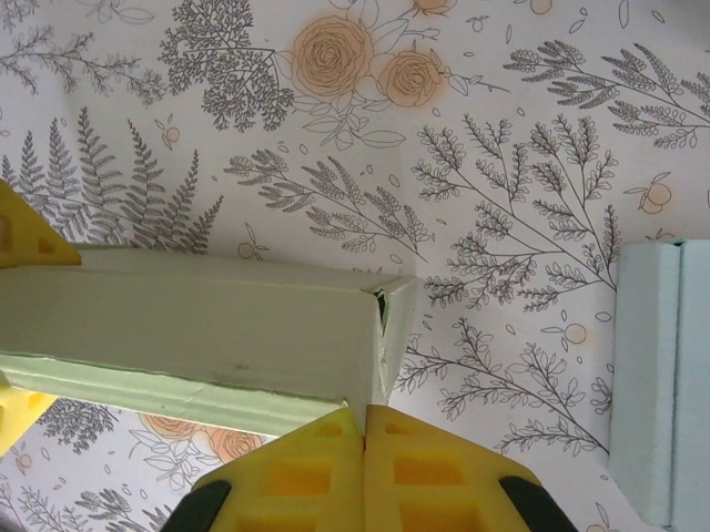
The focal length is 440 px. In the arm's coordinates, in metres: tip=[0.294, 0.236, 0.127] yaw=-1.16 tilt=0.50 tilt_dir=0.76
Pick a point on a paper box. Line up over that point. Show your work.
Paper box: pixel (260, 348)
Where the gripper would land: (403, 349)
Offset right in the picture: about -0.019 m
Offset up in the picture: about 0.019 m
Picture right, in the arm's axes = (cos(yaw), sin(yaw)) = (cos(-1.16), sin(-1.16)) = (0.399, -0.917)
Picture up, in the arm's axes = (-sin(yaw), cos(yaw)) = (0.917, 0.399)
Move = offset right * picture right + offset up * picture up = -0.019 * (0.399, -0.917) + 0.019 * (0.917, 0.399) = (0.010, 0.025) m
Goal = tip + move = (0.294, 0.236) + (0.010, 0.025) = (0.304, 0.261) m
Distance to move = sqrt(0.010^2 + 0.025^2) = 0.027 m
Lined up already (within 0.02 m)? 0.027 >= 0.02, so no
